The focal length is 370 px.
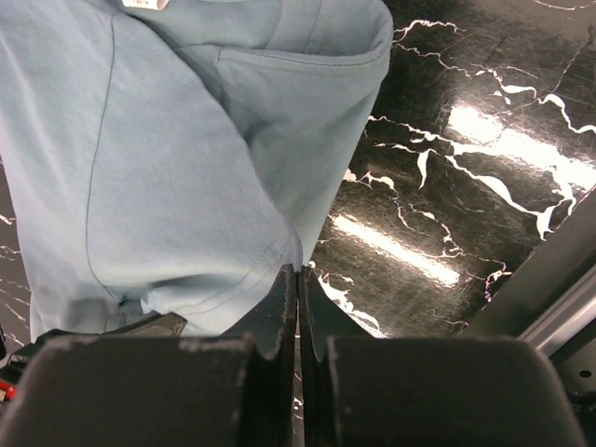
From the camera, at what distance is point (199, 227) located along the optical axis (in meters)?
0.241

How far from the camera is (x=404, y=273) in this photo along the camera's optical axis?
24.3 cm

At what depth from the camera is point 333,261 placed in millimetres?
255

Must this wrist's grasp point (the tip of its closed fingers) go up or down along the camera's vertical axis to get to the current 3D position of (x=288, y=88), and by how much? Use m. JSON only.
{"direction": "up", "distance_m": 0.095}

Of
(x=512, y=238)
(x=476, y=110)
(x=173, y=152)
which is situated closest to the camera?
(x=476, y=110)

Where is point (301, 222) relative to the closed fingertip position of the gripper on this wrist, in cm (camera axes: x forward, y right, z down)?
(9.2, 0.1, -2.3)

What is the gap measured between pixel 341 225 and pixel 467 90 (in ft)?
0.350

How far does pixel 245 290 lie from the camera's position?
0.242 meters

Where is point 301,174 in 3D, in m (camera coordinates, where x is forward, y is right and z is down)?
(0.227, 0.000, -0.033)

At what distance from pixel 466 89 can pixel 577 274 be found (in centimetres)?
12.7

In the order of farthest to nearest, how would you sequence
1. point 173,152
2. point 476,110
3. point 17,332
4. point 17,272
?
point 17,332
point 17,272
point 173,152
point 476,110

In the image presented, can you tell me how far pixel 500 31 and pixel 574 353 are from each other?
0.634 feet

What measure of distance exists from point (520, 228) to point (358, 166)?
0.329 feet

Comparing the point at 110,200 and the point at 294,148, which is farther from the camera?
the point at 110,200

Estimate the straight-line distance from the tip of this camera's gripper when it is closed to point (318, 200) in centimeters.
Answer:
9.1

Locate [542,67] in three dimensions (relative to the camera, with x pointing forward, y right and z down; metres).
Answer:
(0.174, 0.116, -0.077)

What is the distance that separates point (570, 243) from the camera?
0.204 m

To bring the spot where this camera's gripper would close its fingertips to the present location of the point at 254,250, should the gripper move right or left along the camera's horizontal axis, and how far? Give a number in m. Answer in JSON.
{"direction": "left", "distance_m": 0.028}

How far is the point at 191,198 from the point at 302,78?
10.6cm

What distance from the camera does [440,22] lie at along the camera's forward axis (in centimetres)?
17.9

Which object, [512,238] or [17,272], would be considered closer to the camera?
[512,238]

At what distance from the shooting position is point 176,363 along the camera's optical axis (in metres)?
0.033

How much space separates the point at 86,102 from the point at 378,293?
23.9cm

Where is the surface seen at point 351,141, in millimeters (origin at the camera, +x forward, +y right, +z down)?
(209, 28, -49)

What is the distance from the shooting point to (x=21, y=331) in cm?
42.3

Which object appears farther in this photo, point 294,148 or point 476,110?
point 294,148

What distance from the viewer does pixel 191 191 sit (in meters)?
0.238
